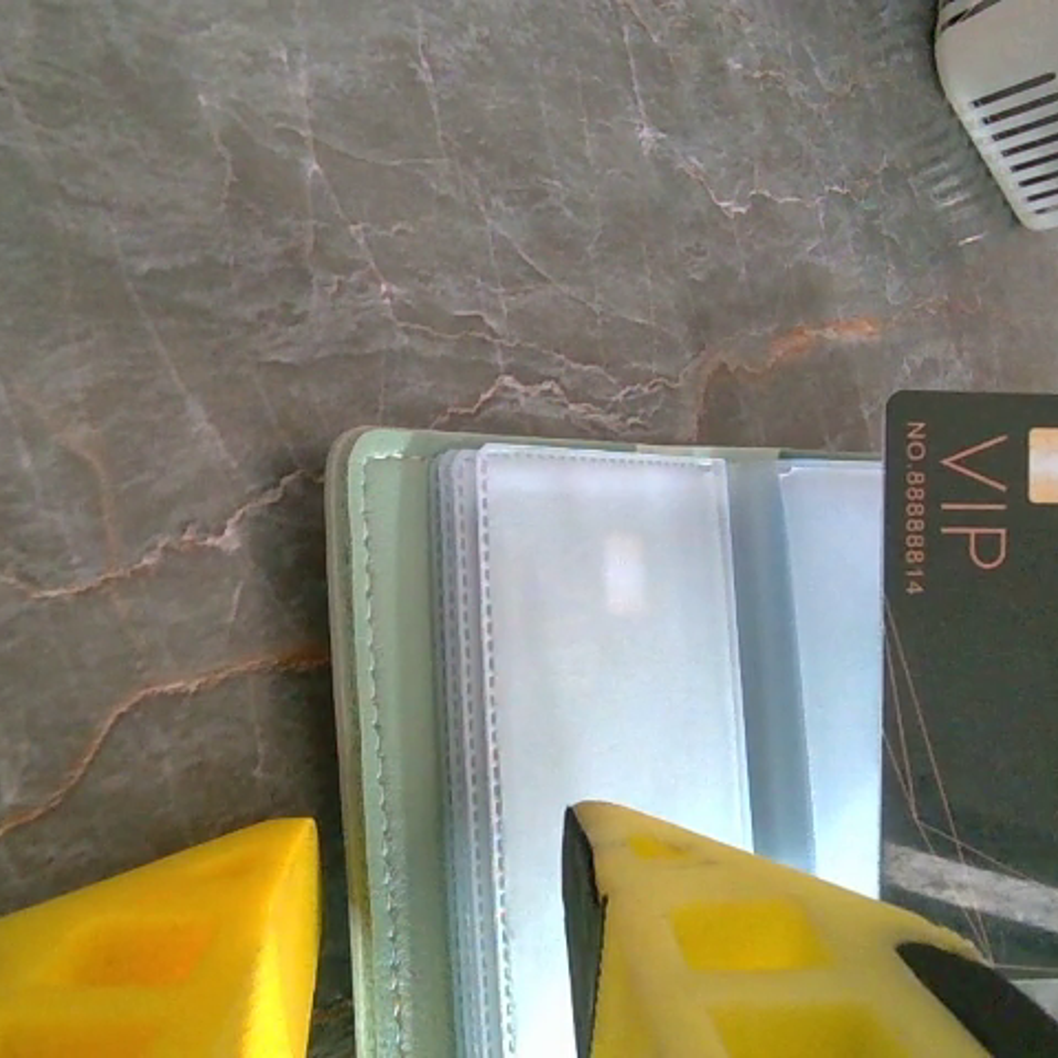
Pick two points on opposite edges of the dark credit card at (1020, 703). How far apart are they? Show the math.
True span ≈ 8.5 cm
Edges: (1020, 395), (1020, 973)
Apparent span = 973 − 395 = 578 px
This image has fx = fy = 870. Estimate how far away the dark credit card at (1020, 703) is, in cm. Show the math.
Distance = focal length × true span / apparent span = 870 × 8.5 / 578 = 12.8 cm
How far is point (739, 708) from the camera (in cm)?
13.4
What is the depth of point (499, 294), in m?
0.125
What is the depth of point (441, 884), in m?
0.100
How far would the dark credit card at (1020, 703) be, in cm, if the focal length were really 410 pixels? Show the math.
Distance = focal length × true span / apparent span = 410 × 8.5 / 578 = 6.0 cm
